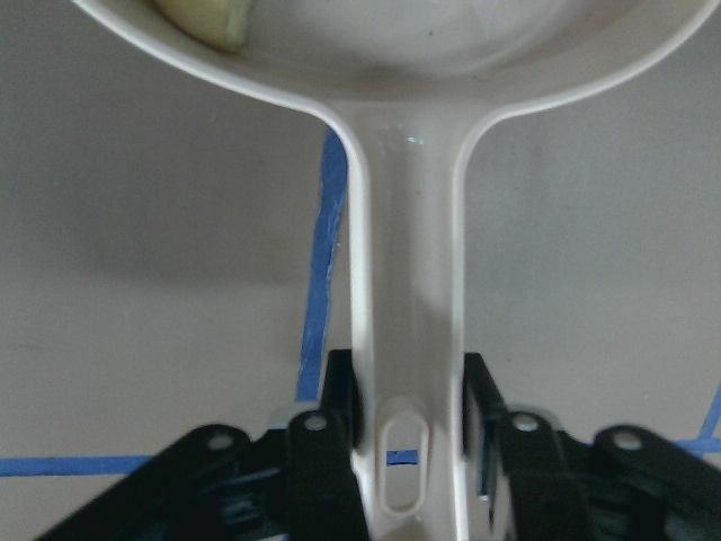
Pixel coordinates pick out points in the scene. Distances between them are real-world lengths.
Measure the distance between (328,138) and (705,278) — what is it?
0.21 metres

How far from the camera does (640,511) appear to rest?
99 mm

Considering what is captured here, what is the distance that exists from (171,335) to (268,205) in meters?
0.07

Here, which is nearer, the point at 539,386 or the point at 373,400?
the point at 373,400

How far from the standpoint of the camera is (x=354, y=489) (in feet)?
0.29

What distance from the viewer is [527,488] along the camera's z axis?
87 millimetres

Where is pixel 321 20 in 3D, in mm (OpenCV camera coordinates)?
(-14, -77, 162)

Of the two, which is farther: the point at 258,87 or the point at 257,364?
the point at 257,364

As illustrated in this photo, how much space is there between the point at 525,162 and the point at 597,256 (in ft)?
0.20

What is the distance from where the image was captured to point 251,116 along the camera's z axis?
198mm

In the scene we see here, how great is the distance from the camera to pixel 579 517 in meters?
0.08

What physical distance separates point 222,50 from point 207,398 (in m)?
0.14

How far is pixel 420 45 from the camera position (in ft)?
0.55

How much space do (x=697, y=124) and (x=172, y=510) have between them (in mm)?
260

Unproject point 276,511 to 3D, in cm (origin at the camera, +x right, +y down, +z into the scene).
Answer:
(-1.8, 4.8, 10.4)

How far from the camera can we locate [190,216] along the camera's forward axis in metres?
0.20

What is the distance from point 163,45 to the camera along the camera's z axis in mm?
131

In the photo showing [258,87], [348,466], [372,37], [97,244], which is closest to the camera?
[348,466]

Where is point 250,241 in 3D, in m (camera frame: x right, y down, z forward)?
(-0.046, -0.011, 0.210)

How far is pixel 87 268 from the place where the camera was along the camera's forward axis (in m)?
0.20

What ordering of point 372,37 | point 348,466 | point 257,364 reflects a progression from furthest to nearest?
point 257,364
point 372,37
point 348,466

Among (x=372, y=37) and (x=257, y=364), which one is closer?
(x=372, y=37)

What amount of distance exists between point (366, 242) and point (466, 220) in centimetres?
10.3
